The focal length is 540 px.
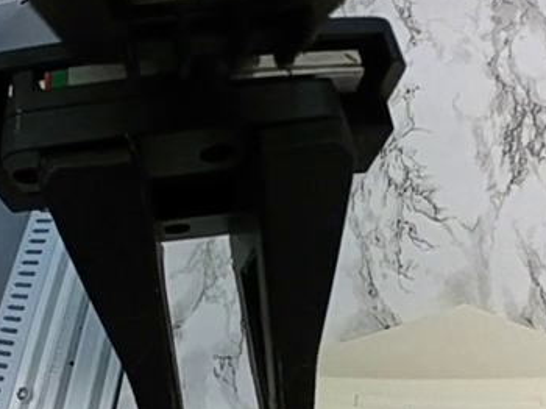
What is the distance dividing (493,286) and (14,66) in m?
0.359

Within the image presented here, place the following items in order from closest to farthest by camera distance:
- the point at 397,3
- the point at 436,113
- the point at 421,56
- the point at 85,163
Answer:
1. the point at 85,163
2. the point at 436,113
3. the point at 421,56
4. the point at 397,3

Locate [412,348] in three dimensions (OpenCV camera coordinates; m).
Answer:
(0.098, 0.098, 0.356)

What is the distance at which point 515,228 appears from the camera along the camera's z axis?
1.300 feet

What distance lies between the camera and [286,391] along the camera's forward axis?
10.3cm

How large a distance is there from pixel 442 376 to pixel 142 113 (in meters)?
0.309

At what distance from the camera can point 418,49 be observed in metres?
0.522

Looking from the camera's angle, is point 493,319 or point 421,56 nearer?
point 493,319

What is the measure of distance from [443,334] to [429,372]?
2.9cm

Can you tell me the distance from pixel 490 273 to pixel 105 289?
13.53 inches

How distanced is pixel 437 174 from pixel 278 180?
0.358 m

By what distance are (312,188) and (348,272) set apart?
301 millimetres

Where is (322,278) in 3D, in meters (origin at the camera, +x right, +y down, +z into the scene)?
(0.010, 0.015, 0.106)

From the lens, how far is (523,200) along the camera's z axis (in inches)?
16.10

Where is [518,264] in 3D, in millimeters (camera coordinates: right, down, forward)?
(187, 45, 379)

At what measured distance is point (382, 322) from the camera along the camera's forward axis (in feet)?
1.217

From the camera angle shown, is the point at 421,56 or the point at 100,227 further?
the point at 421,56

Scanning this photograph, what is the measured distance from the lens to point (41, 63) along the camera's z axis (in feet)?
0.337

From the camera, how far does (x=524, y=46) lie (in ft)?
1.664

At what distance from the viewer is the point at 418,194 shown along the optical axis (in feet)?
1.398

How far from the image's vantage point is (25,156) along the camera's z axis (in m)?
0.097

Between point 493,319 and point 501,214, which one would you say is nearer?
point 493,319

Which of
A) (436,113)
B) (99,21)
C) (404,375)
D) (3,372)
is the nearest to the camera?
(99,21)
